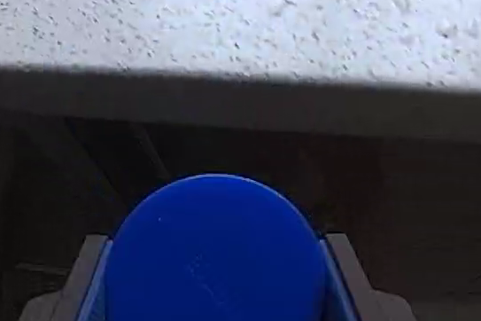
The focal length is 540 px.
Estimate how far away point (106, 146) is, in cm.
38.3
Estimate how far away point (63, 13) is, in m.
0.238
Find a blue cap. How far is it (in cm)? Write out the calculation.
Location: (215, 272)
Edge pixels: (104, 282), (325, 282)
Apparent span = 325 − 104 = 221 px
Real span ≈ 4.3 cm
Distance from the camera = focal length × real span ÷ apparent span = 540 × 4.3 ÷ 221 = 10.5 cm
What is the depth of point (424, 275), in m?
0.672
